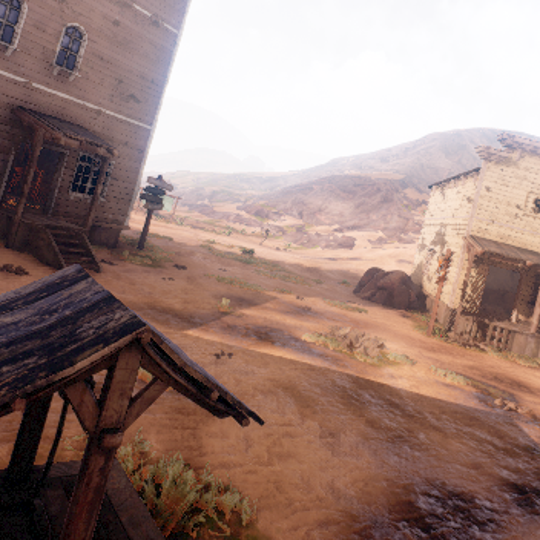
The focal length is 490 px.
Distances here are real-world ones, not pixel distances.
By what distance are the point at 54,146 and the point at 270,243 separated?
102 ft

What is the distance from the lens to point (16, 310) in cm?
346

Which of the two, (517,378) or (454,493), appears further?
(517,378)

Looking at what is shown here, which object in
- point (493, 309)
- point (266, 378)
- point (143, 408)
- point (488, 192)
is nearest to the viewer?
point (143, 408)

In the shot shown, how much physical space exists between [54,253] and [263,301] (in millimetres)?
6497

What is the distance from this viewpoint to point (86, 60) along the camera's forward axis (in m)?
17.1

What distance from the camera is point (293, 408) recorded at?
8544 mm

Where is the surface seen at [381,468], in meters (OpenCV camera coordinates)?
(1.62, 2.76, 7.23)

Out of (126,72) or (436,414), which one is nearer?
(436,414)

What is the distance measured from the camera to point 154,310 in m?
12.8

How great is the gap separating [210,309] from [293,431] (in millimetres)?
7016

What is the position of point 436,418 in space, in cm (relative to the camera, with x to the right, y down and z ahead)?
(332, 287, 977)

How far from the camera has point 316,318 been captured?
1687 cm

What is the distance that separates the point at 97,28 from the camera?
17.0m

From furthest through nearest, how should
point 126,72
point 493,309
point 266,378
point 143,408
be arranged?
point 493,309 > point 126,72 > point 266,378 > point 143,408

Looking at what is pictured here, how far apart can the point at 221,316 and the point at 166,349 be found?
10.9 metres

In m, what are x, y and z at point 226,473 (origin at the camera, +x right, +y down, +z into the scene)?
(-0.42, 2.18, 5.92)

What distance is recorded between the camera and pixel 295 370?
10.4 m

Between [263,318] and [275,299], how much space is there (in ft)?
12.3

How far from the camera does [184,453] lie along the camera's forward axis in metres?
6.55

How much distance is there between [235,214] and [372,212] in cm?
1587

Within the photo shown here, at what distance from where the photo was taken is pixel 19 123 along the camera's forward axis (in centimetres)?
1622
